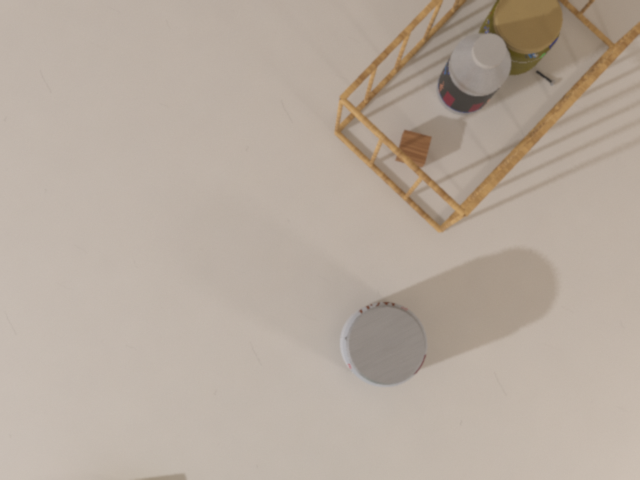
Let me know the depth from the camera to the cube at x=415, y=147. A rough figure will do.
45 inches.
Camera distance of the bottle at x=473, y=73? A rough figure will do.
41 inches.
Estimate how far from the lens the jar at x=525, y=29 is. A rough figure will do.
42 inches.
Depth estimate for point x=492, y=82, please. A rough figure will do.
41 inches.
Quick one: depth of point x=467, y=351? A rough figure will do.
45 inches.
